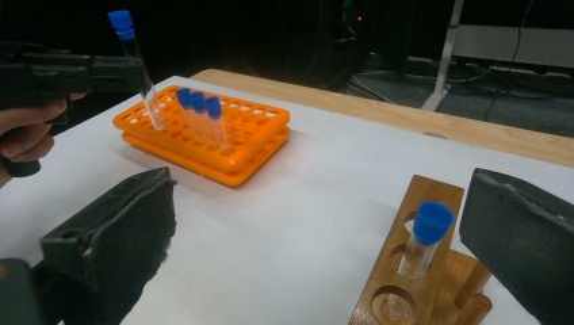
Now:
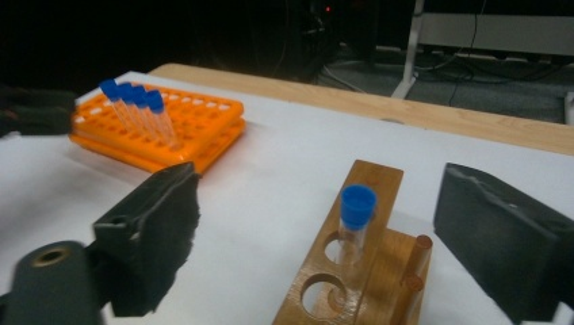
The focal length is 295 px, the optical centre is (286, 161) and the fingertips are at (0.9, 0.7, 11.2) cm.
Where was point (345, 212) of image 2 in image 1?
[420, 228]
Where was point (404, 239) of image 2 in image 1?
[456, 256]
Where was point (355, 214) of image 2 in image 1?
[432, 230]
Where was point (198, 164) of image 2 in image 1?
[245, 169]
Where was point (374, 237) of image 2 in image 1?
[441, 254]
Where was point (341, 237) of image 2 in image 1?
[409, 251]
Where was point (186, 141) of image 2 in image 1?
[236, 146]
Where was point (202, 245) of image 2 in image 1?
[247, 249]
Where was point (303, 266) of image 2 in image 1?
[371, 276]
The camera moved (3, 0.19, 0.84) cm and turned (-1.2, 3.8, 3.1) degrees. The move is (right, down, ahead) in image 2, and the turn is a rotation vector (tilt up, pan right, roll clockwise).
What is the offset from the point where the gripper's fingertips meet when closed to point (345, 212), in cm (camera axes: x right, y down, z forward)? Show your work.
Match in image 1: (420, 228)
Lens distortion: small
Without the rotation = (420, 228) rotated by (1.2, -3.8, -3.1) degrees = (400, 213)
Shift in x = 400 − 345 = 55 px
Pixels from centre = 400 − 286 = 114 px
Depth = (focal length × move right − pixels from centre × move ahead) ÷ shift = (295 × 3 − 114 × 0.84) ÷ 55 = (885 − 95.76) ÷ 55 = 789.24 ÷ 55 = 14.3 cm
Right of the camera = (x − centre x) × depth ÷ focal length = (345 − 286) × 14.3 ÷ 295 = 2.9 cm
Down from the camera = (y − centre y) × depth ÷ focal length = (212 − 161) × 14.3 ÷ 295 = 2.5 cm
From the fingertips = (right, down, depth) − fingertips = (2.9, 2.5, 14.3) − (0.9, 0.7, 11.2) = (2.0, 1.8, 3.1) cm
Between the fingers? no
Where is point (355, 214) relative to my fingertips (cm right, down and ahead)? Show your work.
Match in image 1: (432, 230)
Lens distortion: small
Without the rotation = (432, 230) rotated by (1.2, -3.8, -3.1) degrees = (411, 214)
Shift in x = 411 − 355 = 56 px
Pixels from centre = 411 − 286 = 125 px
Depth = (focal length × move right − pixels from centre × move ahead) ÷ shift = (295 × 3 − 125 × 0.84) ÷ 56 = (885 − 105) ÷ 56 = 780 ÷ 56 = 13.9 cm
Right of the camera = (x − centre x) × depth ÷ focal length = (355 − 286) × 13.9 ÷ 295 = 3.3 cm
Down from the camera = (y − centre y) × depth ÷ focal length = (214 − 161) × 13.9 ÷ 295 = 2.5 cm
From the fingertips = (right, down, depth) − fingertips = (3.3, 2.5, 13.9) − (0.9, 0.7, 11.2) = (2.4, 1.8, 2.7) cm
Between the fingers? no
